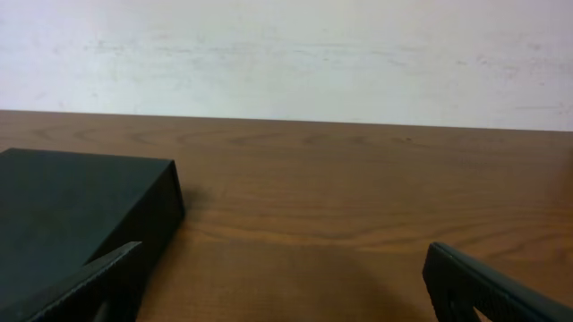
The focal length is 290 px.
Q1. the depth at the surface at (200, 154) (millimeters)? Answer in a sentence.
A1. Along the camera's viewing axis, the surface at (200, 154) is 493mm out.

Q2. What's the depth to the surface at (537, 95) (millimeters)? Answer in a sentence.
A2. The distance from the camera to the surface at (537, 95) is 553mm.

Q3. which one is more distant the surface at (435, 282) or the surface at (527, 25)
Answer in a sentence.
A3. Between the surface at (435, 282) and the surface at (527, 25), the one lying at greater depth is the surface at (527, 25).

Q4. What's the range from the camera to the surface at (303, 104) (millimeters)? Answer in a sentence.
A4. As far as I can tell, the surface at (303, 104) is 597mm from the camera.

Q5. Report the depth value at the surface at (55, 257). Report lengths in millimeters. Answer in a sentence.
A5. The estimated depth of the surface at (55, 257) from the camera is 206mm.

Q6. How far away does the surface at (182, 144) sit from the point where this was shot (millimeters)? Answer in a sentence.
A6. From where the picture was taken, the surface at (182, 144) is about 521mm away.

